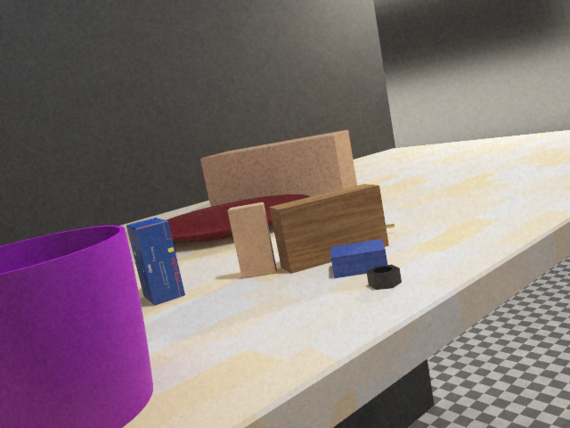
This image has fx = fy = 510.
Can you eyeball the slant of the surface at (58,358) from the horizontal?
~86°

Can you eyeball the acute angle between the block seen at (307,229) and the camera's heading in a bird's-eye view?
~73°

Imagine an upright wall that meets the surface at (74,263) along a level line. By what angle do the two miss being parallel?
~1°

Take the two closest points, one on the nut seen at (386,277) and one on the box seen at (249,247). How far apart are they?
~95 millimeters

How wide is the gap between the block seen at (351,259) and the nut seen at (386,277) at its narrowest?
~18 millimeters

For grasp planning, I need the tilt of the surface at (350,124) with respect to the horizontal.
~90°

